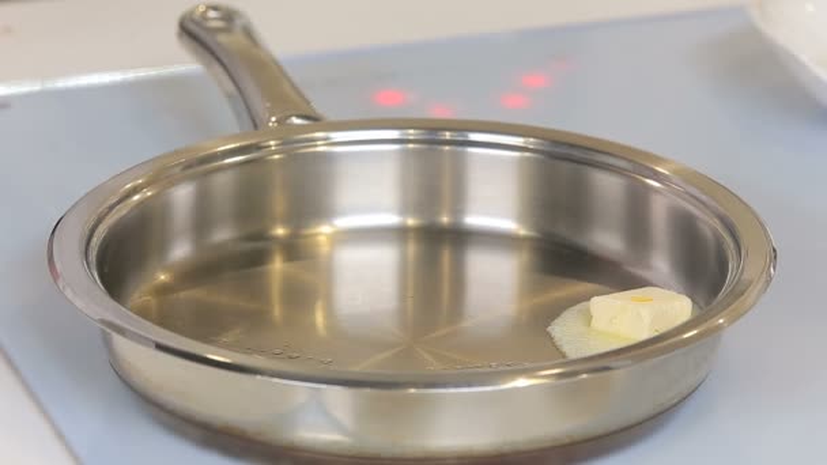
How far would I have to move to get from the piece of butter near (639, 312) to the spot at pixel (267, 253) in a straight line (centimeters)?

Just about 18.3cm.

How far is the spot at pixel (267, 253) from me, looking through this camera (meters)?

0.897m or so.

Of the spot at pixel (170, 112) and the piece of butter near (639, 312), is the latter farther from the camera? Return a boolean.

false

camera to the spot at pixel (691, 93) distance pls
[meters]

Its depth is about 1.098m.

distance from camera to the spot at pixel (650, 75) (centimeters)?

Around 112.4cm.

